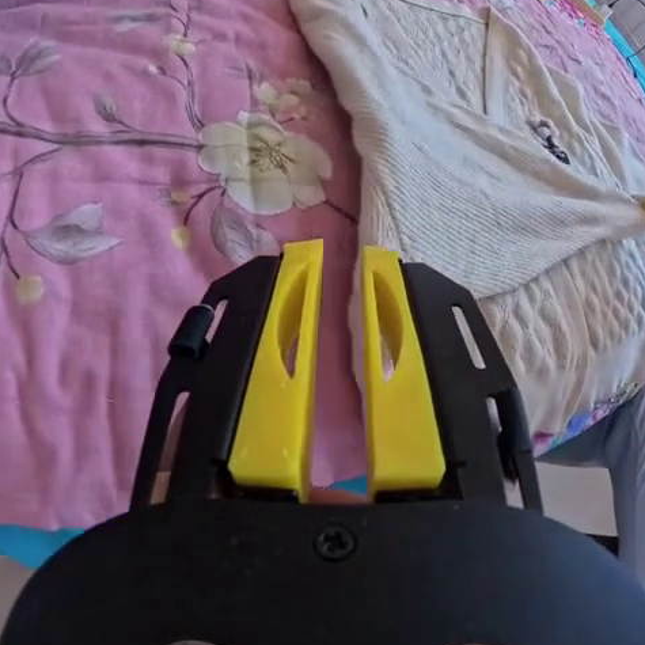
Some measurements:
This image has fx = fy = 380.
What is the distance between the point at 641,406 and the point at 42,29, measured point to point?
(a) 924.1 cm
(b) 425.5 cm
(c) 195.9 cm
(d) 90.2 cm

d

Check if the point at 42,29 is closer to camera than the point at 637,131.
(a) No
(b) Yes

b

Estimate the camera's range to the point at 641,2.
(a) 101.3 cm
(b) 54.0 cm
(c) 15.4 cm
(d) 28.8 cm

a

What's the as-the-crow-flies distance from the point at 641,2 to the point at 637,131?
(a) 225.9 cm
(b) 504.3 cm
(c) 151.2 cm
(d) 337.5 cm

c

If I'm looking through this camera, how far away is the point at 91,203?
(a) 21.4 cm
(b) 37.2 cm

a

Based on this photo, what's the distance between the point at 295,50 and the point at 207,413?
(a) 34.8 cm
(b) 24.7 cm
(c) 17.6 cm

a

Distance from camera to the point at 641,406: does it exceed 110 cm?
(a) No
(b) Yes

a

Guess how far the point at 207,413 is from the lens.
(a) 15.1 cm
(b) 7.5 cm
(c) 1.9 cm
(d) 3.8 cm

b

